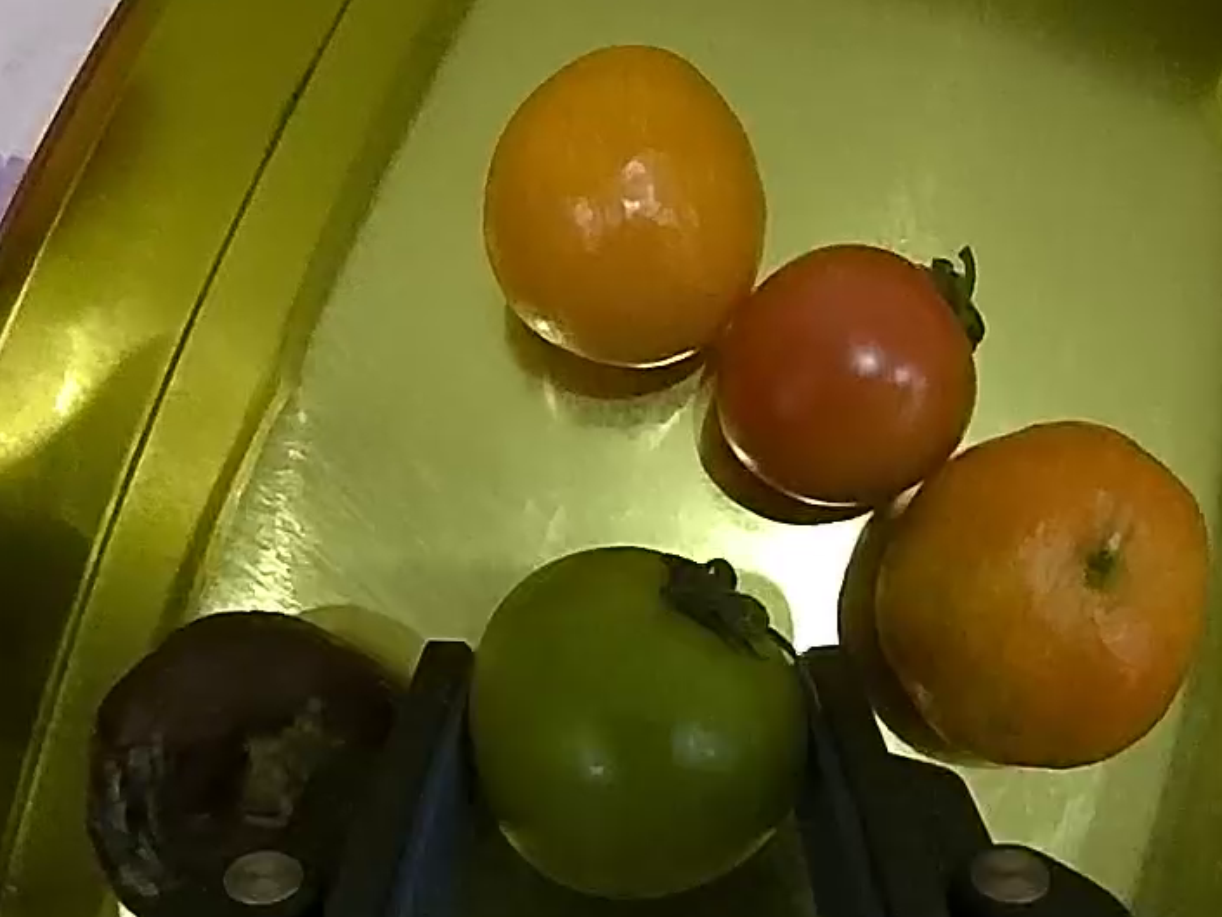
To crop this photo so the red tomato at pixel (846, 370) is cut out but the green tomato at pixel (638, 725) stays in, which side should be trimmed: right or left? right
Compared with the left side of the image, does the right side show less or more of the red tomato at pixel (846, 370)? more
